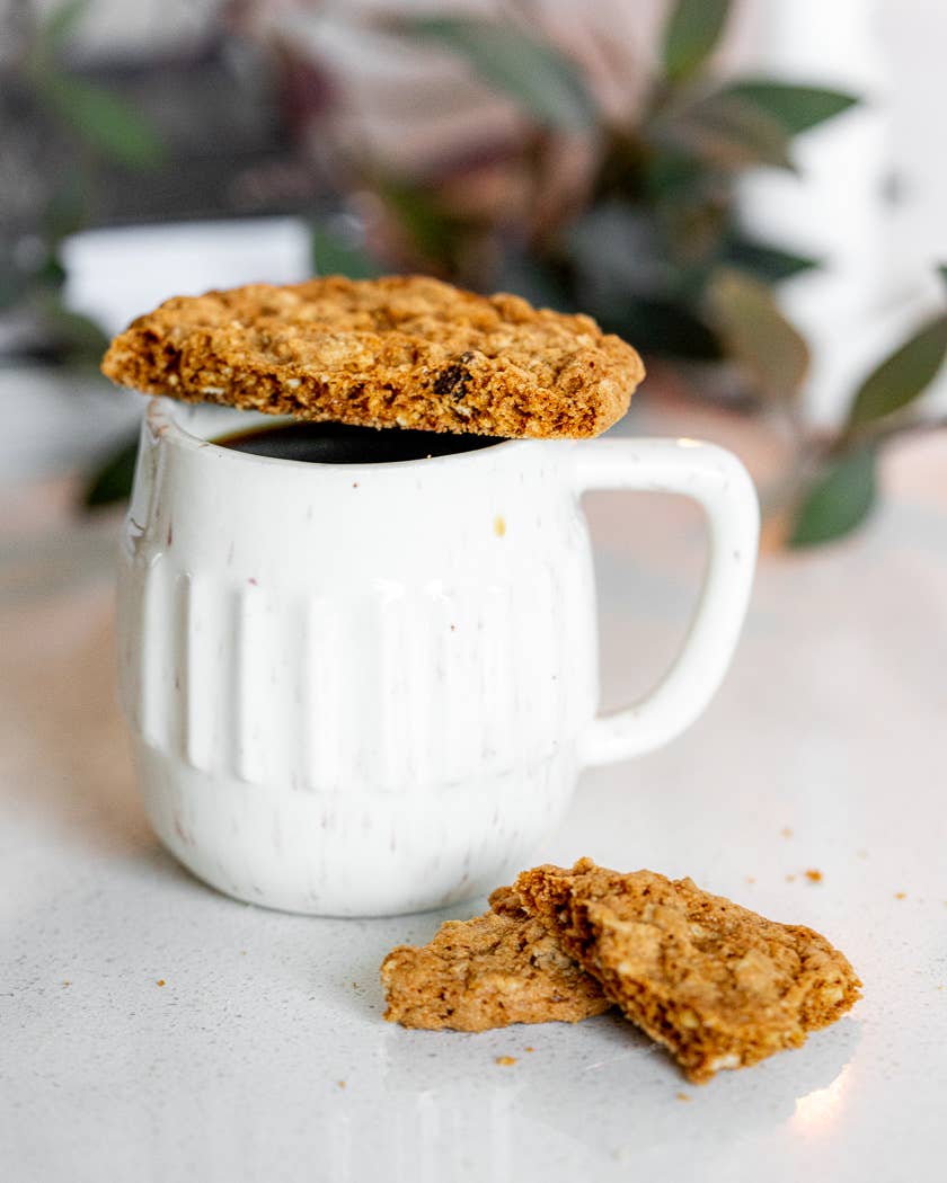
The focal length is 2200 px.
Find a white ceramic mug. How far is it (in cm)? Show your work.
Location: (388, 655)
Endpoints: (133, 720), (753, 565)
Size in the image = √((753 - 133)² + (720 - 565)²) = 639 px
Actual size ≈ 11.8 cm
Distance from the camera = focal length × actual size / size in the image = 2200 × 11.8 / 639 = 40.6 cm
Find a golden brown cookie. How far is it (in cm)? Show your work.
Location: (381, 356)
Endpoints: (116, 337), (642, 375)
Size in the image = √((642 - 116)² + (375 - 337)²) = 527 px
Actual size ≈ 9.6 cm
Distance from the camera = focal length × actual size / size in the image = 2200 × 9.6 / 527 = 40.1 cm
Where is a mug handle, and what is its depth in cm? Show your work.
Location: (715, 593)
Endpoints: (665, 741), (691, 442)
Size in the image = √((691 - 665)² + (741 - 442)²) = 300 px
Actual size ≈ 5.9 cm
Distance from the camera = focal length × actual size / size in the image = 2200 × 5.9 / 300 = 43.3 cm
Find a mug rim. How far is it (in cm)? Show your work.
Location: (191, 441)
Endpoints: (148, 423), (567, 441)
Size in the image = √((567 - 148)² + (441 - 423)²) = 419 px
Actual size ≈ 7.9 cm
Distance from the camera = focal length × actual size / size in the image = 2200 × 7.9 / 419 = 41.5 cm
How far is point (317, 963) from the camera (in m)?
0.414
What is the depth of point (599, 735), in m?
0.436
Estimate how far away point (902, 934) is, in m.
0.426
